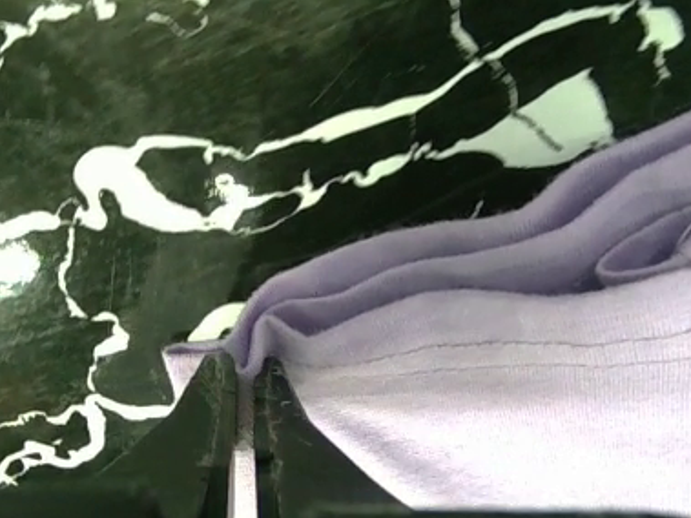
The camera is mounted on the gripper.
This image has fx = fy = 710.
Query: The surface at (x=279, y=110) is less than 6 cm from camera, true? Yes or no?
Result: No.
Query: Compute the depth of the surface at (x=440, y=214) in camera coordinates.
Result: 12.9 cm.
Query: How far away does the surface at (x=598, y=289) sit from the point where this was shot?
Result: 12.7 cm.
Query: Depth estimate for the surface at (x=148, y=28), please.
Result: 11.6 cm.
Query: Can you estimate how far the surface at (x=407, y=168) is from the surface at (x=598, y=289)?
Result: 3.9 cm.
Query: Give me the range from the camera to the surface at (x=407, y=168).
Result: 12.5 cm.
